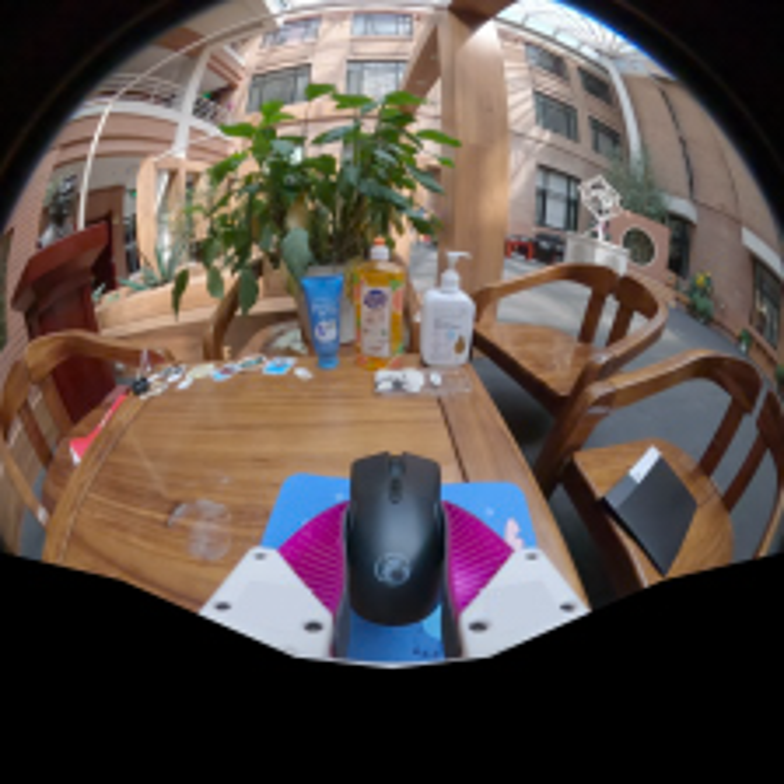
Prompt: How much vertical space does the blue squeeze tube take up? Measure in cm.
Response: 14.9

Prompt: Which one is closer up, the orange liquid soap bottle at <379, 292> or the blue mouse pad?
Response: blue mouse pad

